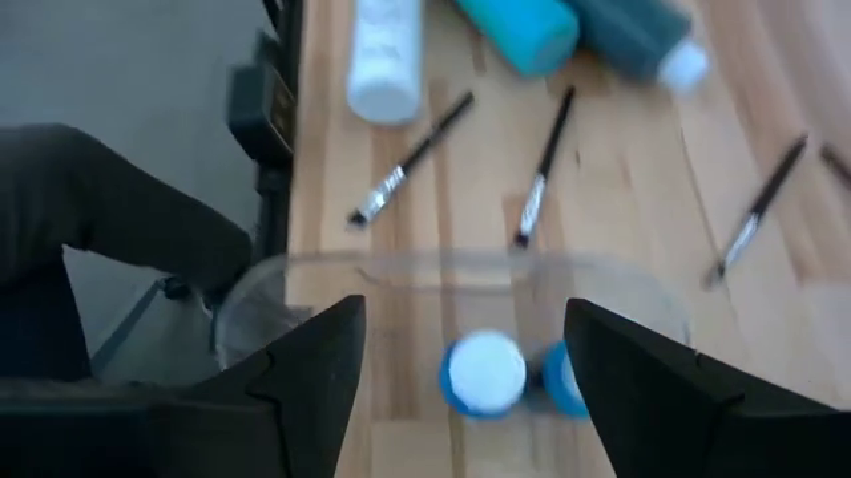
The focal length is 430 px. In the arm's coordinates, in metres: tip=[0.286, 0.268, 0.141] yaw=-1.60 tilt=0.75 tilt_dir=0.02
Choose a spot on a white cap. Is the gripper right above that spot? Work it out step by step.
White cap: pixel (486, 360)
Going straight down, the gripper lands at: (460, 344)
Error right in the picture ≈ 0.009 m
Error up in the picture ≈ -0.006 m
Picture right, in the arm's axes = (cos(yaw), sin(yaw)) = (cos(-1.60), sin(-1.60)) = (-0.029, -1.000)
Picture up, in the arm's axes = (-sin(yaw), cos(yaw)) = (1.000, -0.029)
Move = error right × picture right + error up × picture up = 0.009 × (-0.029, -1.000) + (-0.006) × (1.000, -0.029) = (-0.006, -0.009) m
Goal = tip + move = (0.286, 0.268) + (-0.006, -0.009) = (0.280, 0.259) m
Length of the move = √((-0.006)² + (-0.009)²) = 0.011 m
Lined up (within 0.02 m)? 0.011 < 0.02, so yes
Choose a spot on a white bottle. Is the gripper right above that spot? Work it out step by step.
White bottle: pixel (386, 67)
Going straight down, the gripper lands at: (460, 344)
Error right in the picture ≈ -0.040 m
Error up in the picture ≈ 0.179 m
Picture right, in the arm's axes = (cos(yaw), sin(yaw)) = (cos(-1.60), sin(-1.60)) = (-0.029, -1.000)
Picture up, in the arm's axes = (-sin(yaw), cos(yaw)) = (1.000, -0.029)
Move = error right × picture right + error up × picture up = -0.040 × (-0.029, -1.000) + 0.179 × (1.000, -0.029) = (0.180, 0.035) m
Goal = tip + move = (0.286, 0.268) + (0.180, 0.035) = (0.466, 0.303) m
Length of the move = √(0.180² + 0.035²) = 0.183 m
Lined up (within 0.02 m)? 0.183 ≥ 0.02, so no
